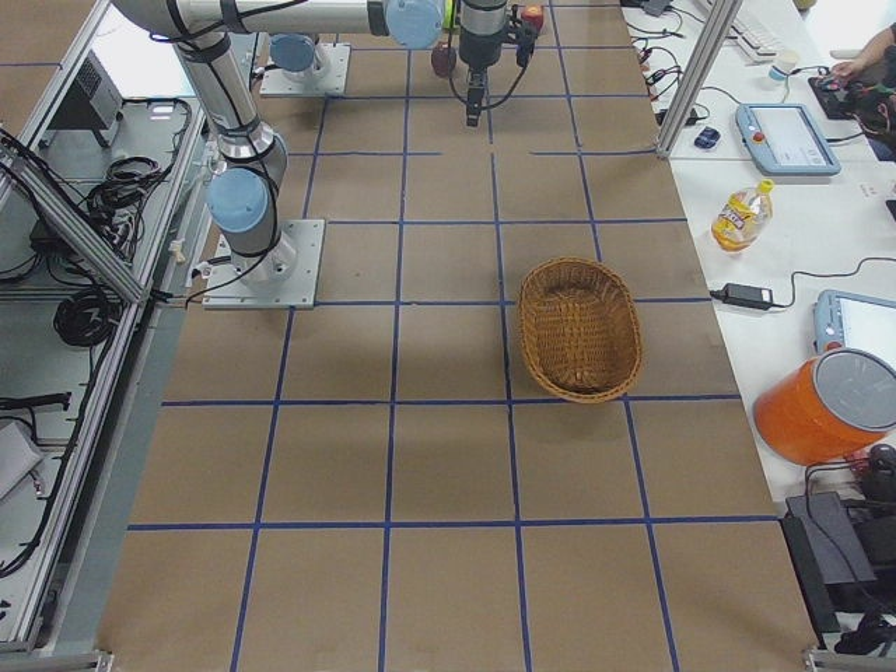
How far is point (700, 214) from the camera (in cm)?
140.6
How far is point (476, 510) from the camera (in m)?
0.958
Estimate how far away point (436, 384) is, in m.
1.084
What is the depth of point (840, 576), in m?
0.895
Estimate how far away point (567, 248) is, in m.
1.256
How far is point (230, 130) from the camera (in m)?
1.019
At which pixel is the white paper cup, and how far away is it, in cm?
(784, 62), 162.7 cm
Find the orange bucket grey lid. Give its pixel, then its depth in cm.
(832, 405), 91.7 cm
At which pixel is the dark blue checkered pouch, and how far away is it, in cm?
(707, 137), 152.3 cm
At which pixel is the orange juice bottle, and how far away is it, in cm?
(744, 213), 126.4 cm
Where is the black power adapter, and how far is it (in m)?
(756, 297), 1.254 m
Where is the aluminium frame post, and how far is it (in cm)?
(718, 28), 109.7 cm
